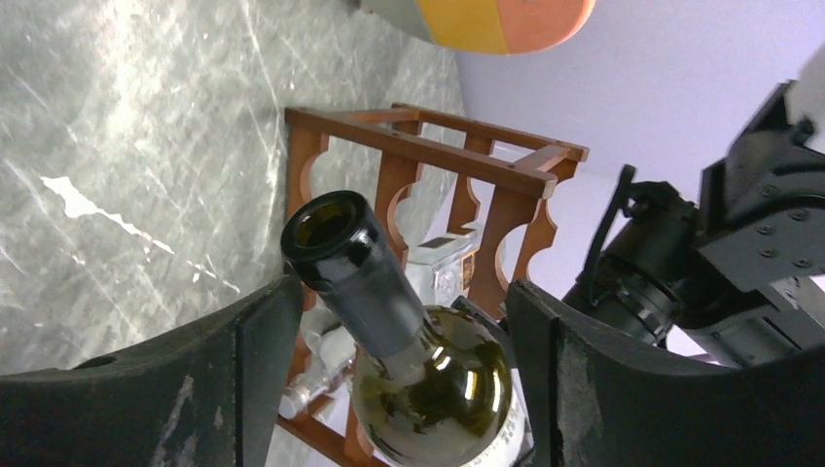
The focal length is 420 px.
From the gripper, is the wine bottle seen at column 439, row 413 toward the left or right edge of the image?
right

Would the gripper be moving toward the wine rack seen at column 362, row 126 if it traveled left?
yes

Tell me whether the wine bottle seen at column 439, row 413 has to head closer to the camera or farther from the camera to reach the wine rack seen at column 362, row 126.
farther

